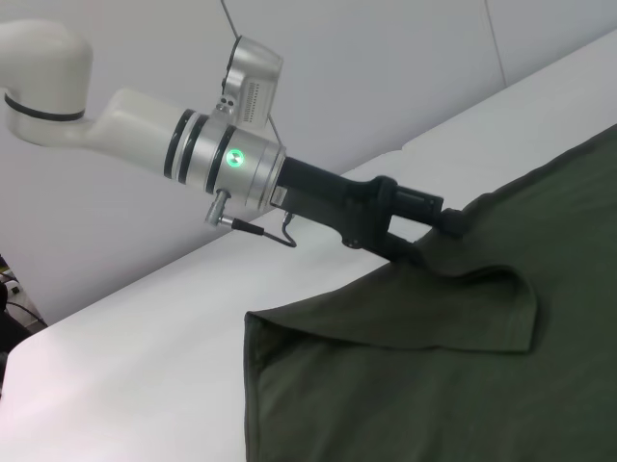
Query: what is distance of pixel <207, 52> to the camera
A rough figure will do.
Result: The camera's distance to pixel <207, 52> comes out to 792 mm.
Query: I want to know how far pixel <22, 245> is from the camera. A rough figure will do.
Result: The camera's distance to pixel <22, 245> comes out to 775 mm.
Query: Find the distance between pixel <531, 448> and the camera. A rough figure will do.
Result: The camera sees pixel <531, 448> at a depth of 317 mm.
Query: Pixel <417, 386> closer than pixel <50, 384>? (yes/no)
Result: Yes.
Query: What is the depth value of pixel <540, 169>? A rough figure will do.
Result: The depth of pixel <540, 169> is 613 mm.
